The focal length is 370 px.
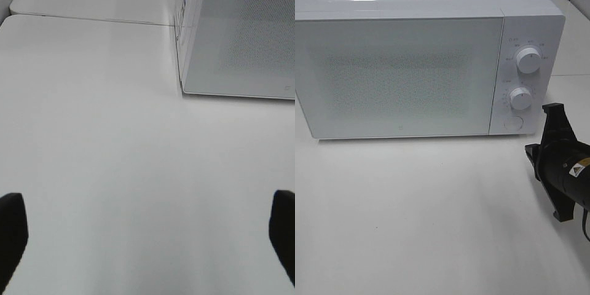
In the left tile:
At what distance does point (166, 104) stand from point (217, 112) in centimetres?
4.8

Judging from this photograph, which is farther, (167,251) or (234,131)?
(234,131)

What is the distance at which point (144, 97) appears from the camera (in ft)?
1.180

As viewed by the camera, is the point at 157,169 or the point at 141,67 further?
the point at 141,67

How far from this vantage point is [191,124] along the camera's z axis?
1.088 ft

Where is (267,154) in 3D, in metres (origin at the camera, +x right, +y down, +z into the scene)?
(0.098, 0.006, 0.304)

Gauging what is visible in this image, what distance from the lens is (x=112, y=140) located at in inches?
12.30

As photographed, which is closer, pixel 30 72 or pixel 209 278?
pixel 209 278

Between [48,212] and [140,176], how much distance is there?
0.070 m

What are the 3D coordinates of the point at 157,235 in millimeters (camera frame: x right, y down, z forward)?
(6, 57, 243)

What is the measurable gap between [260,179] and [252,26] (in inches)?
4.90

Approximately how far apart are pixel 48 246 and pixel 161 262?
70mm

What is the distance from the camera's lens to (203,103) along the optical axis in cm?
35.4

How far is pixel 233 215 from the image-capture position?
25.8 centimetres

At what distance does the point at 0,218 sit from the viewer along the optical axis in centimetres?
10.0

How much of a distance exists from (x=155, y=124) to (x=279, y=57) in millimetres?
117

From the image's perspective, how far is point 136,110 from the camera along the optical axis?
0.344m

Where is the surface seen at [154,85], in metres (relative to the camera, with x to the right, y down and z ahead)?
(0.007, -0.062, 0.377)

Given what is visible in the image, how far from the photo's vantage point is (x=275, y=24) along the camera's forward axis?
0.294 metres

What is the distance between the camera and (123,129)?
0.324m

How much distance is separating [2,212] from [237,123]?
0.858 ft
